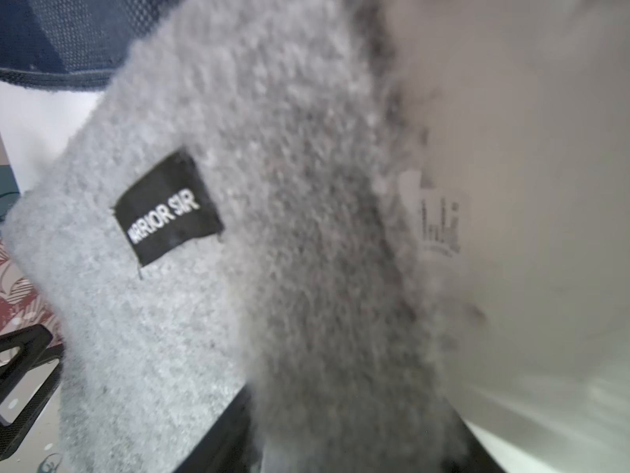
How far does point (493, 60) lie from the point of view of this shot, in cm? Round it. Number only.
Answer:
6
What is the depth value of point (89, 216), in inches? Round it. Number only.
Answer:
5
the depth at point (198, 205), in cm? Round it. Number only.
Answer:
8
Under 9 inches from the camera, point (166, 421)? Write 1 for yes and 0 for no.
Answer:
1
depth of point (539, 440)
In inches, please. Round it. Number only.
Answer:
3
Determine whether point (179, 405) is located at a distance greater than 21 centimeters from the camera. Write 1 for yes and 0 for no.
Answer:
0
